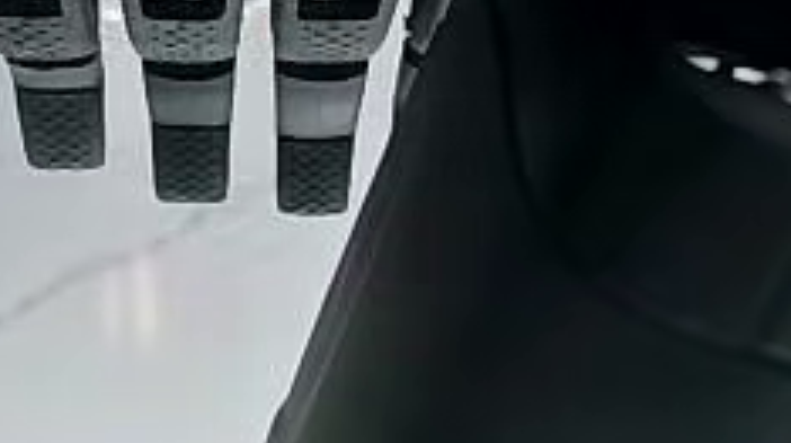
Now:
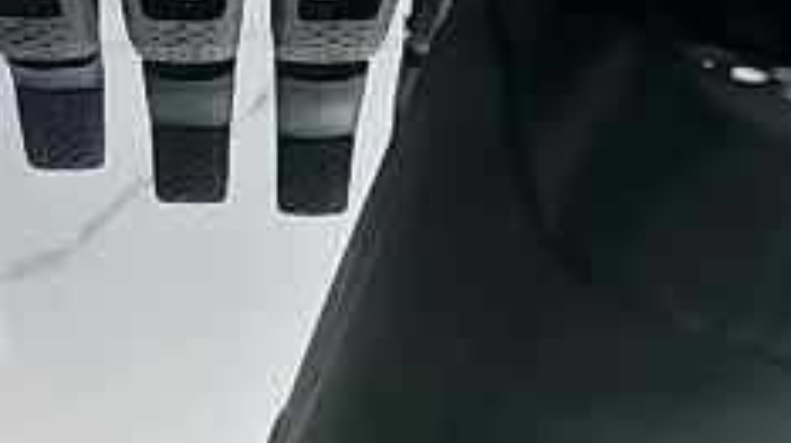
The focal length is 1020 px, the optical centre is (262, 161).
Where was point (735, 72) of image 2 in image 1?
on the gripper
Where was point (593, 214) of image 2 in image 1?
on the gripper
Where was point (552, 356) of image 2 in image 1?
on the gripper
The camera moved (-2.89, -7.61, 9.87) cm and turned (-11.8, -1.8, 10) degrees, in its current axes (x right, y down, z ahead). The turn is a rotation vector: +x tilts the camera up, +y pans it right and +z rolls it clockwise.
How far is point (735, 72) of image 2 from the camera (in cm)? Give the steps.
Same point in image 1: it moves with the camera, so can't triangulate
Estimated depth ≈ 5.0 cm
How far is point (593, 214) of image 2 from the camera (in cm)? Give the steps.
Same point in image 1: it moves with the camera, so can't triangulate
Estimated depth ≈ 5.4 cm
